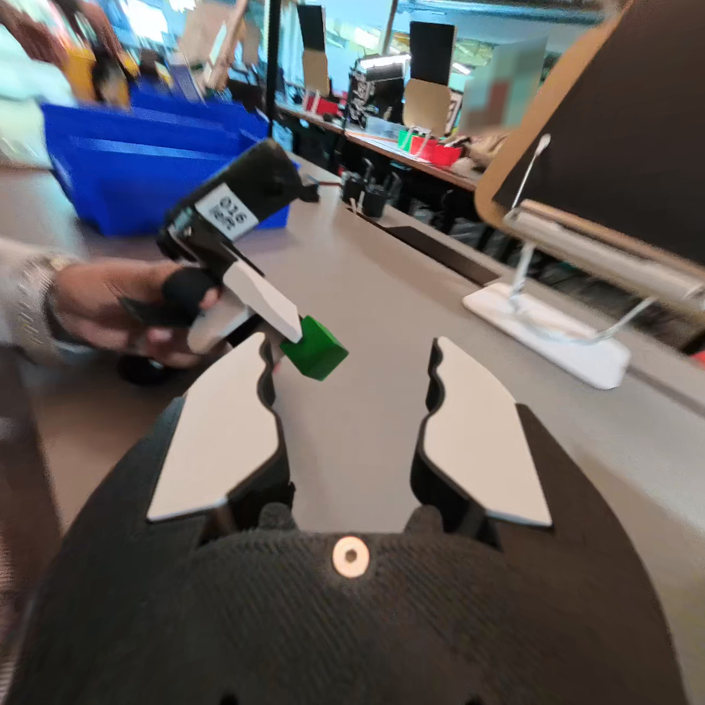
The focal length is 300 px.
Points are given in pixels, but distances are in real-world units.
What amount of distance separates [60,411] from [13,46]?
1594 millimetres

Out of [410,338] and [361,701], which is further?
[410,338]

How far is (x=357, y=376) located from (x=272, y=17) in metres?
1.66

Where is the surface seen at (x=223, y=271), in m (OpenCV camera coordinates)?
(-0.072, -0.045, 0.165)

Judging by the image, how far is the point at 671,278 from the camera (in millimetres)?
282

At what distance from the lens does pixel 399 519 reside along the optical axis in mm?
199

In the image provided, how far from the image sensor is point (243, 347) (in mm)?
113

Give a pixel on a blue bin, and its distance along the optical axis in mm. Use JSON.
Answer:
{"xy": [152, 164], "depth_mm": 345}

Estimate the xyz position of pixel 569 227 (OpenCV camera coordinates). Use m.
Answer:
(0.249, -0.143, 0.339)

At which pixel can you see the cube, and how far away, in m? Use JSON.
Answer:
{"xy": [314, 349], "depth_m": 0.159}

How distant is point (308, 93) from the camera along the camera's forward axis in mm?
2389

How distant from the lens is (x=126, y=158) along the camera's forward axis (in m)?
0.33

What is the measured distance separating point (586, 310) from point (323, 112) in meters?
2.59

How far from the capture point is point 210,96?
719 millimetres

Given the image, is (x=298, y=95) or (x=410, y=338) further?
(x=298, y=95)

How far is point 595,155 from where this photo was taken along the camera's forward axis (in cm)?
32.6

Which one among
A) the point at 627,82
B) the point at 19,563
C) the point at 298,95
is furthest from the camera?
the point at 298,95

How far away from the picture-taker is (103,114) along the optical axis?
43.2cm

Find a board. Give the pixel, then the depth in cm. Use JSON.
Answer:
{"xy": [617, 140], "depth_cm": 31.7}

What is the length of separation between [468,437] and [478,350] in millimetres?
325
